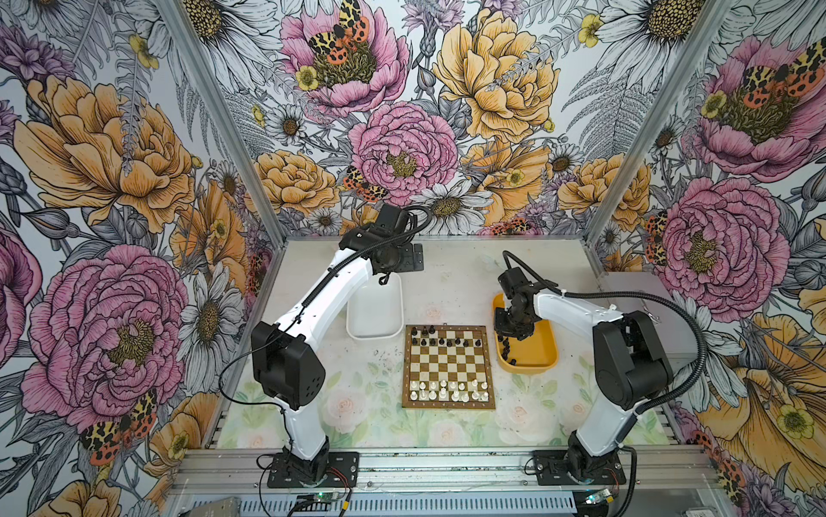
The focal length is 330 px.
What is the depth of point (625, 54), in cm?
82.7
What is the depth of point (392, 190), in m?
1.132
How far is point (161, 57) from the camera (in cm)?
71.7
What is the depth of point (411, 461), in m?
0.775
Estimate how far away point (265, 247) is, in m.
1.202
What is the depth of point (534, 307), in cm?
69.6
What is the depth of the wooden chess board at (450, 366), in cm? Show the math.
Endpoints: (449, 408), (450, 325)
Real size ≈ 23.5 cm
Apparent size = √((450 − 449)² + (408 − 325)²) = 83 px
Depth = focal length × real size ÷ apparent size = 330 × 23.5 ÷ 83 = 93.4 cm
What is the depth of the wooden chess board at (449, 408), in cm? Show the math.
Endpoints: (402, 407), (496, 408)
Real size ≈ 23.9 cm
Apparent size = √((496 − 402)² + (408 − 407)²) = 94 px
Depth = focal length × real size ÷ apparent size = 330 × 23.9 ÷ 94 = 83.9 cm
